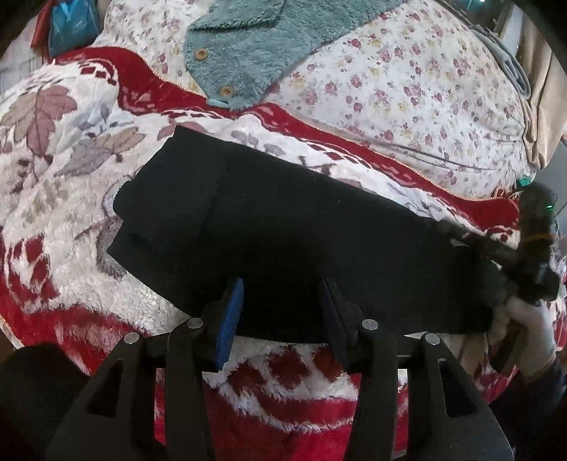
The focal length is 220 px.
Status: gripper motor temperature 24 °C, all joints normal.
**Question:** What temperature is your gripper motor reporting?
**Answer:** 24 °C

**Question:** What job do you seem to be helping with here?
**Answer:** I seem to be helping fold a black garment on a blanket.

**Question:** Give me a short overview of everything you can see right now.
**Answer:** A black garment that looks like pants is spread, partly folded, over a red and white patterned blanket. Behind it are white fabric with small pinkish flowers and a blue-green knitted item with buttons. Your two gripper fingers reach in from the bottom, and a hand holds a dark device at the right.

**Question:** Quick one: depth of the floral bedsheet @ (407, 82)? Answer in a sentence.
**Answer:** The camera is separated from the floral bedsheet @ (407, 82) by 0.356 m.

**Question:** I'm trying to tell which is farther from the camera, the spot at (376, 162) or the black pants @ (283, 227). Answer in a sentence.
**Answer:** Looking at the spot at (376, 162) and the black pants @ (283, 227), the one further back is the spot at (376, 162).

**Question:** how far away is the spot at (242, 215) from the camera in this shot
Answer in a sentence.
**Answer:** The depth of the spot at (242, 215) is 0.140 m.

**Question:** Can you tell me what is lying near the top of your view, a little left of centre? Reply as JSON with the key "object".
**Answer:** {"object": "blue-green knitted item with buttons"}

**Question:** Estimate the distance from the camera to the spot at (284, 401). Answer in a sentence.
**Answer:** The spot at (284, 401) appears at a camera distance of 0.105 m.

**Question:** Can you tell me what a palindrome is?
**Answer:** A palindrome is a word or phrase that reads the same forwards and backwards, such as "level".

